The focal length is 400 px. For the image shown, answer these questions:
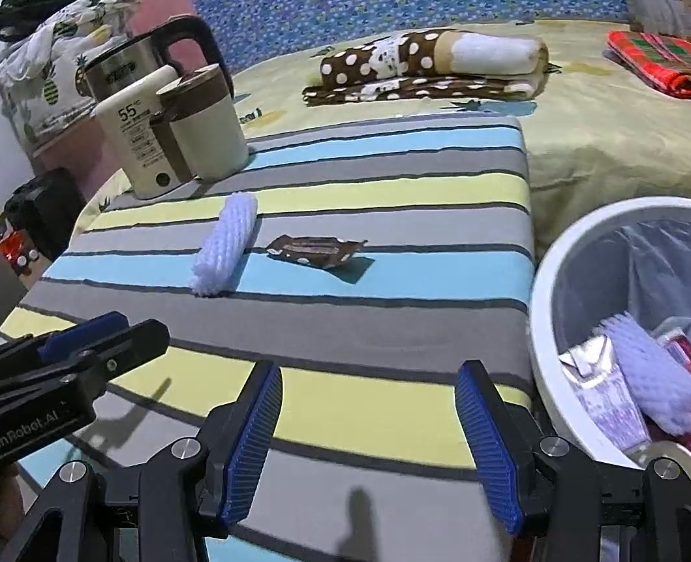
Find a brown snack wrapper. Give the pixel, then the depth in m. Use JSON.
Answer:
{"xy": [316, 250], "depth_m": 0.290}

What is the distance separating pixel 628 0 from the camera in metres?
0.835

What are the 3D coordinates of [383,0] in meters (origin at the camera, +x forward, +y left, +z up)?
(1.167, -0.126, 0.992)

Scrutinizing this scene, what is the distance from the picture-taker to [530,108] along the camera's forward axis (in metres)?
0.573

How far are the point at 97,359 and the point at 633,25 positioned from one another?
158.9 cm

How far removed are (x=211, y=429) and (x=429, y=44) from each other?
0.780 meters

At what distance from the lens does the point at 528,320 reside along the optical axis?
204 mm

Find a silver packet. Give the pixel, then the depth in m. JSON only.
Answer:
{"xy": [596, 380], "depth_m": 0.179}

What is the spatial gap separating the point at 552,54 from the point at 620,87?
298mm

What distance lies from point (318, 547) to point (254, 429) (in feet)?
0.335

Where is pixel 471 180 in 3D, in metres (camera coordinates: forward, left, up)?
(0.322, -0.107, 0.085)

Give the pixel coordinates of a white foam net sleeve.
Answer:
(224, 244)

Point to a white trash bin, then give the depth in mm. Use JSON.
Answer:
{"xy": [543, 334], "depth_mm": 188}

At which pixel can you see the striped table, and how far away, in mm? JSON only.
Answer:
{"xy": [387, 295], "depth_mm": 252}

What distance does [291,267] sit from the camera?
0.985ft

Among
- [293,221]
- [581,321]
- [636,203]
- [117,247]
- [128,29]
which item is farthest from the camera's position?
[128,29]

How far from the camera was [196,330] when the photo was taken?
0.277m

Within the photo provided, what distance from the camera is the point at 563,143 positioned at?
0.477 m

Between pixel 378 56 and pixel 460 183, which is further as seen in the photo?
pixel 378 56

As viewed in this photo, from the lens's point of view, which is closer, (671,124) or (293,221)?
(293,221)

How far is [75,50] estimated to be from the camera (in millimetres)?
853

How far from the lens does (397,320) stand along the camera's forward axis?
234 mm
